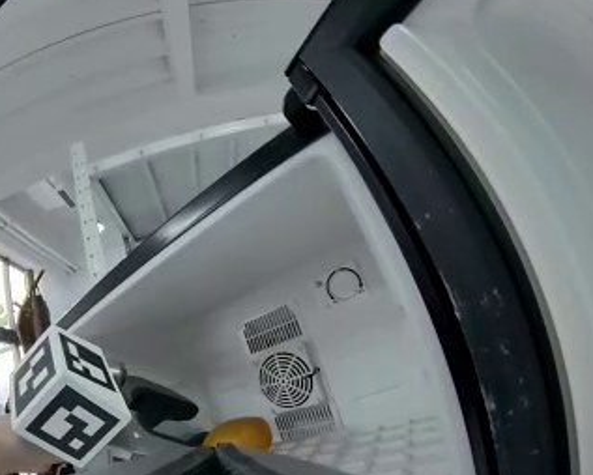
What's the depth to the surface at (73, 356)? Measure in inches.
About 6.0 inches from the camera.
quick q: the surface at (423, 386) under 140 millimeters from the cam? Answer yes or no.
No.
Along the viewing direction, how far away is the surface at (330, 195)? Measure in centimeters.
About 23.0 centimeters from the camera.
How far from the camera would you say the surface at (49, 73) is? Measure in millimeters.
Approximately 1155 millimeters.
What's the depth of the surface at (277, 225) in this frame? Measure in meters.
Approximately 0.246 meters.
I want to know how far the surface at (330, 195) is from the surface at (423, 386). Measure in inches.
Looks like 9.6 inches.
